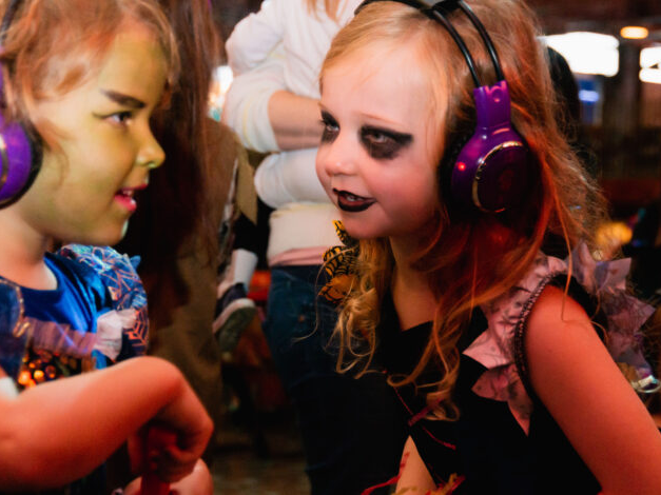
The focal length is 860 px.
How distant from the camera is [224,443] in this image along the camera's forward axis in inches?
176

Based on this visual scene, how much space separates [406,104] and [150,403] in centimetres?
50

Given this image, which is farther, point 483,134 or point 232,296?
point 232,296

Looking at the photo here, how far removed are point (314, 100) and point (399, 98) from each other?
1.71 ft

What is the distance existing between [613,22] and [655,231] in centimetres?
582

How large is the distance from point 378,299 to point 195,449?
563mm

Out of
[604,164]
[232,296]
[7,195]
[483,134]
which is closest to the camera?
[7,195]

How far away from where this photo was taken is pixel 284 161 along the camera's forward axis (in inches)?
65.2

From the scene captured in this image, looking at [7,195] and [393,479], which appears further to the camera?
[393,479]

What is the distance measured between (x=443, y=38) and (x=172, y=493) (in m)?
0.66

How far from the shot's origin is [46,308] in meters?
0.96

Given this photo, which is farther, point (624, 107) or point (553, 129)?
point (624, 107)

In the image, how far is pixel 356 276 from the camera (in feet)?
4.69

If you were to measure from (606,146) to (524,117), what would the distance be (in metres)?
10.4

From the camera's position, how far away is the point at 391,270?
140cm

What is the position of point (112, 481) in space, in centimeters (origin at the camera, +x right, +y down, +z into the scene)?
(-37, 40, 145)

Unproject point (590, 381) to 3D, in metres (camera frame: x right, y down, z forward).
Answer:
(0.32, 0.17, 1.08)

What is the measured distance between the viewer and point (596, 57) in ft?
31.5

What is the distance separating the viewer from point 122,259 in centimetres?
119

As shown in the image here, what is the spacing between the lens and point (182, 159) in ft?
5.03

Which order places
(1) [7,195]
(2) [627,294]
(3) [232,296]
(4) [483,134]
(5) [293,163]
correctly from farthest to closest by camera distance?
(3) [232,296]
(5) [293,163]
(2) [627,294]
(4) [483,134]
(1) [7,195]

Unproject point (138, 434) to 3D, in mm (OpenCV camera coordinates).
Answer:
(-214, 208, 951)

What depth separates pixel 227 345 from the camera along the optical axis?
2.15 metres
